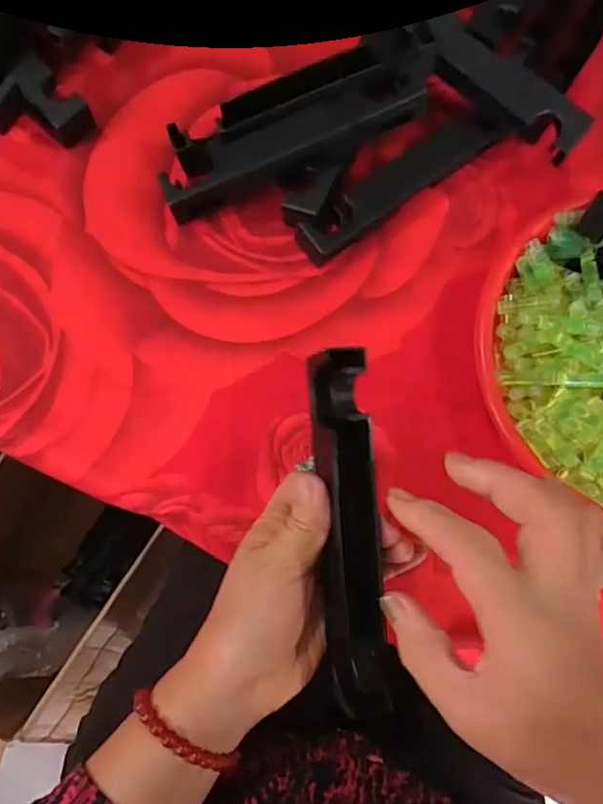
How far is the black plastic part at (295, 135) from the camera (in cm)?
40.8
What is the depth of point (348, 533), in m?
0.29
